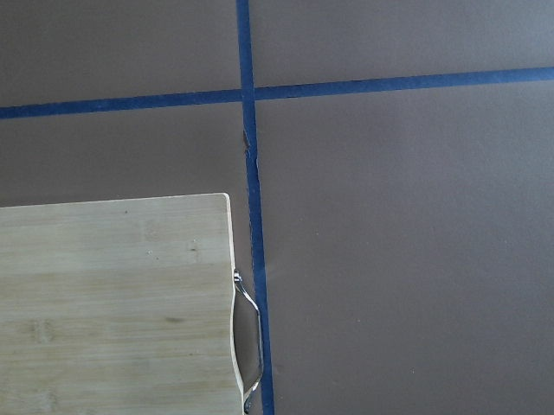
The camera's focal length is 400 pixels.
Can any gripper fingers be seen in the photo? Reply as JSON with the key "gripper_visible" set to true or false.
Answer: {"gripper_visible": false}
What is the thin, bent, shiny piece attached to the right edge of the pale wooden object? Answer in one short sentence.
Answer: It is a metal handle.
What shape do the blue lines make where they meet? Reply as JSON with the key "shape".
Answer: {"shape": "cross"}
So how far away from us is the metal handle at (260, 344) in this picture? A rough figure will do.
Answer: 34 centimeters
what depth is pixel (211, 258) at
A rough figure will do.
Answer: 32 centimeters
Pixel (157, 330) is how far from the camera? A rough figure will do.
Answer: 32 centimeters
